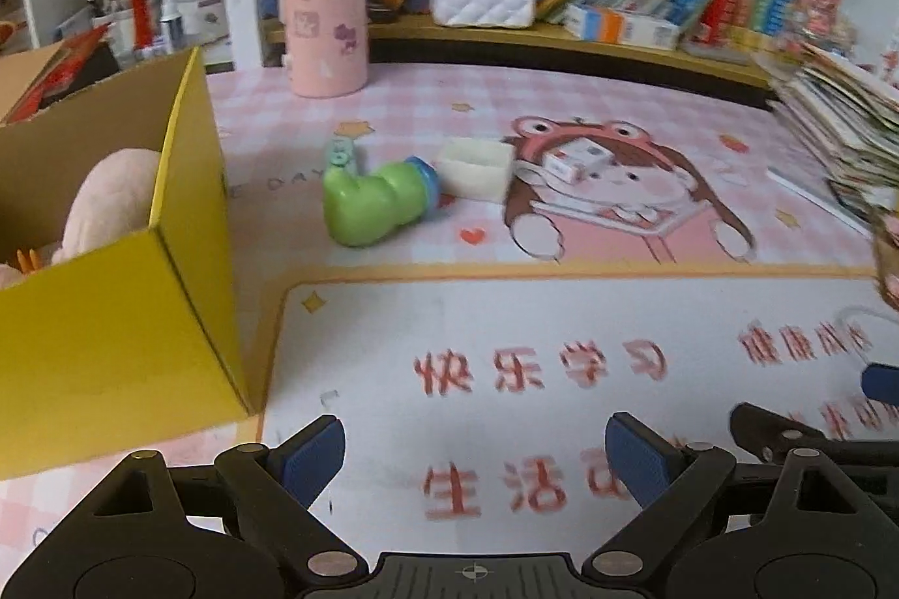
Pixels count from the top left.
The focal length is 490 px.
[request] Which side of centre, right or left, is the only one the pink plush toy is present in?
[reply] left
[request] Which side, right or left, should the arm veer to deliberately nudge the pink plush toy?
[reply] left
